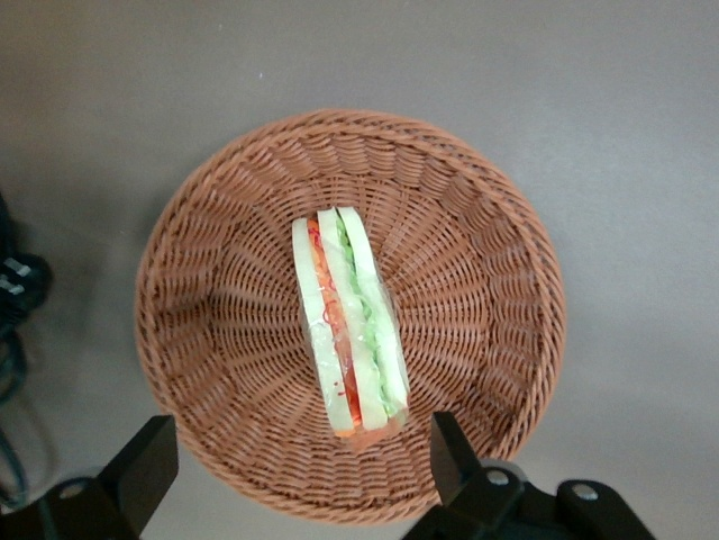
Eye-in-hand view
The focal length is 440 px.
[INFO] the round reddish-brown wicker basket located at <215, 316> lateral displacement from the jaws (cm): left: 10.3
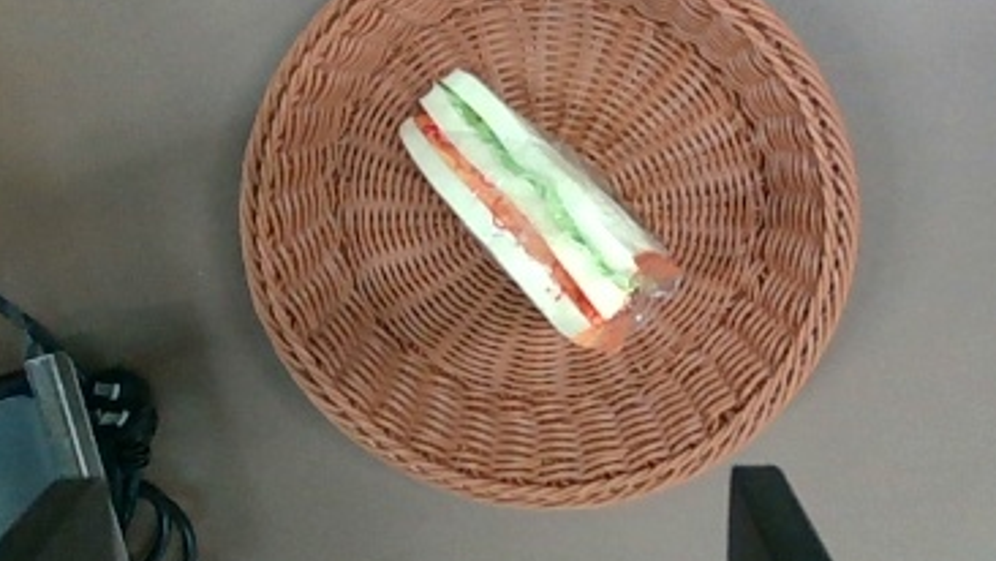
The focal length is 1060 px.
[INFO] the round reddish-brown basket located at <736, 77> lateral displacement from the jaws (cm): right: 9.7
